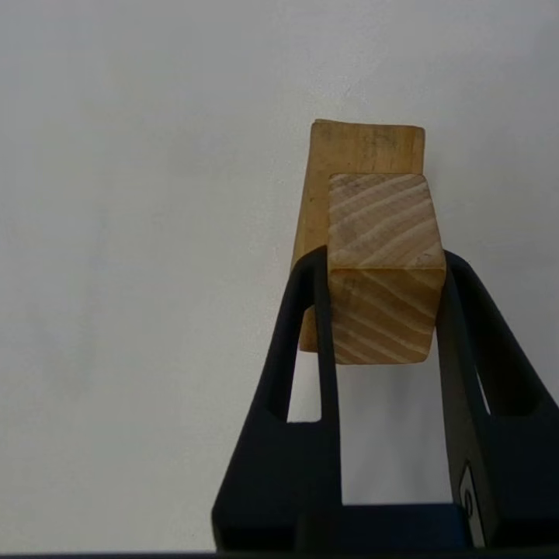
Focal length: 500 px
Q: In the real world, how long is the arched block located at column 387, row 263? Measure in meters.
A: 0.046 m
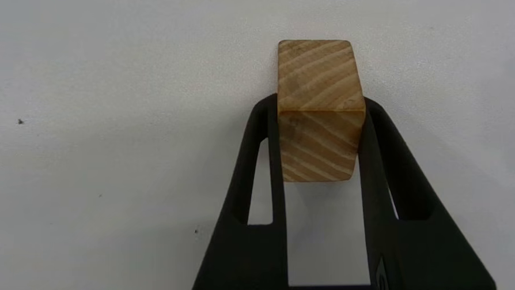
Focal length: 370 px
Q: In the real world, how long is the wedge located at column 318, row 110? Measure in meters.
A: 0.047 m
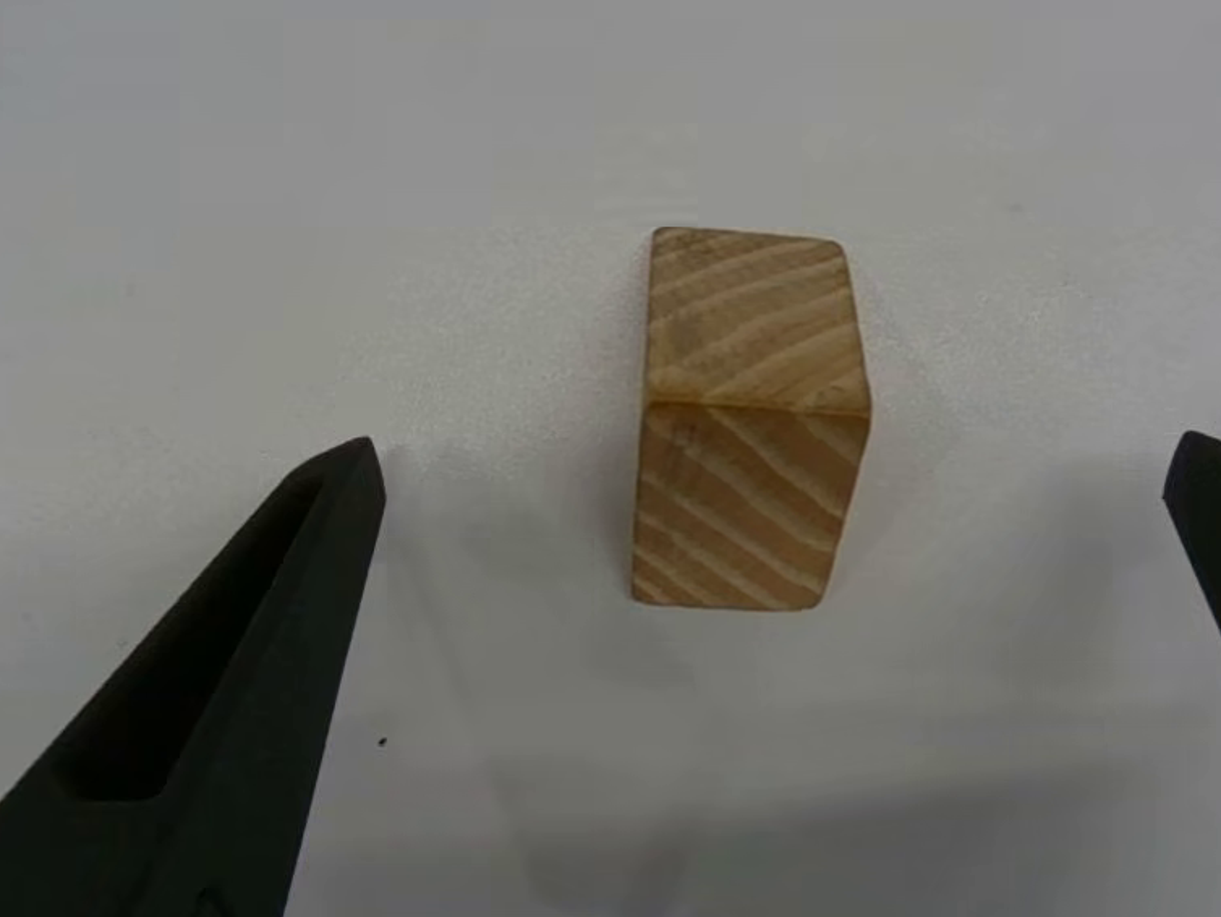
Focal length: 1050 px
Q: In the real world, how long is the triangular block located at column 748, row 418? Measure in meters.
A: 0.047 m
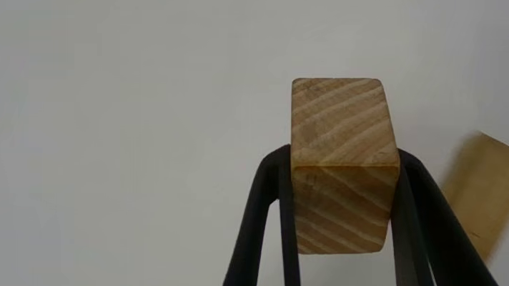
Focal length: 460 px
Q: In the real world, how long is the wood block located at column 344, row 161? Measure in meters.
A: 0.047 m
